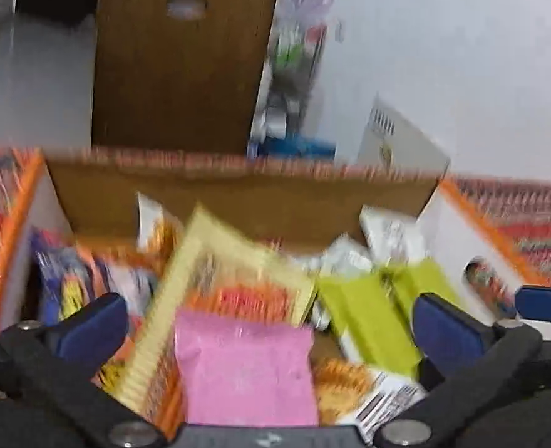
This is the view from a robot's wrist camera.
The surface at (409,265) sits 328 millimetres from the camera.
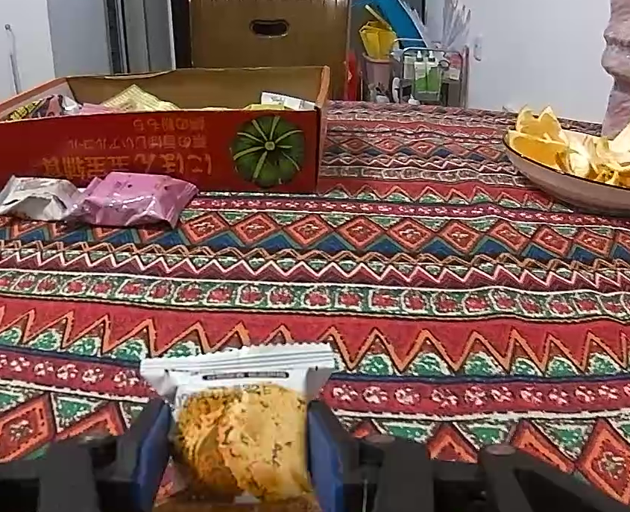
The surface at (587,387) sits 238 millimetres from the camera.
